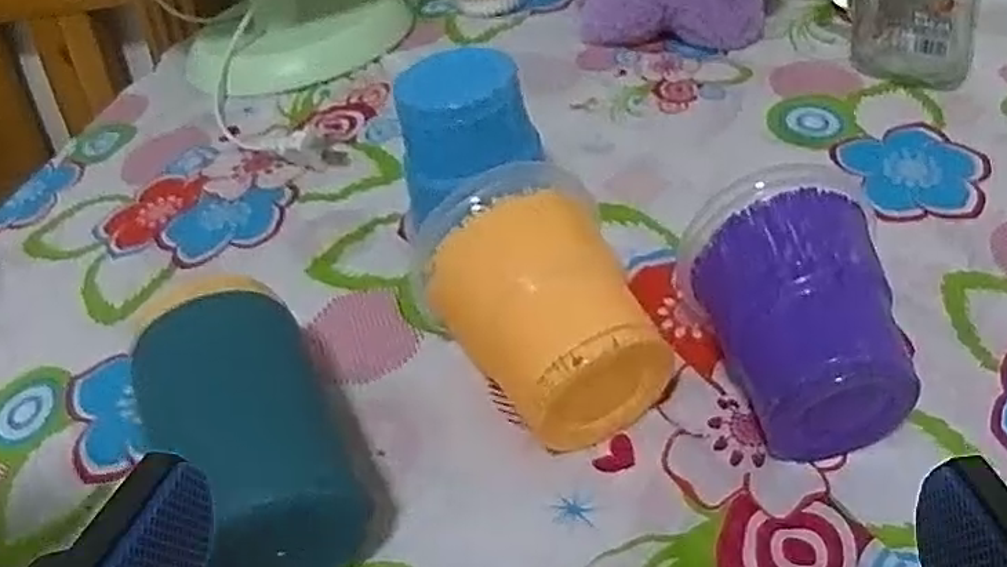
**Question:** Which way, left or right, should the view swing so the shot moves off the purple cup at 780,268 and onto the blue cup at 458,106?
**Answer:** Left

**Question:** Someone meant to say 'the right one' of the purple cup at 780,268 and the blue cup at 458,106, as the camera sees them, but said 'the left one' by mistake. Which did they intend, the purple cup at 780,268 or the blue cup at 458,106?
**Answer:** The purple cup

